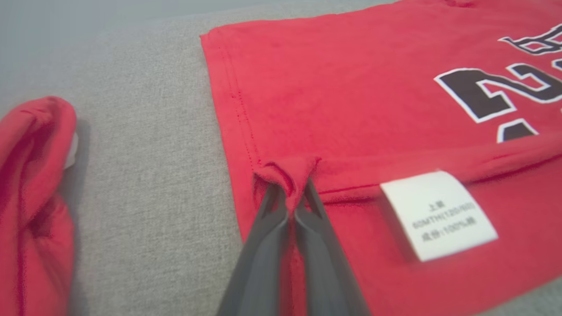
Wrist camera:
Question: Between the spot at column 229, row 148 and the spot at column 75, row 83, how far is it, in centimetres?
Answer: About 16.5cm.

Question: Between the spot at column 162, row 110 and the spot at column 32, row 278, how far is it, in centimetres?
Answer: About 11.0cm.

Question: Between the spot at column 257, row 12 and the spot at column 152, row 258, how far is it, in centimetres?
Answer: About 24.2cm.

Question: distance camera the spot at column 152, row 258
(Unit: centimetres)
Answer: I'd say 11.5cm.

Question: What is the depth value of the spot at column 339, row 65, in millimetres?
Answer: It's 178mm away.

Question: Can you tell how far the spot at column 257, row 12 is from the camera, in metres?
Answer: Roughly 0.260m from the viewpoint.

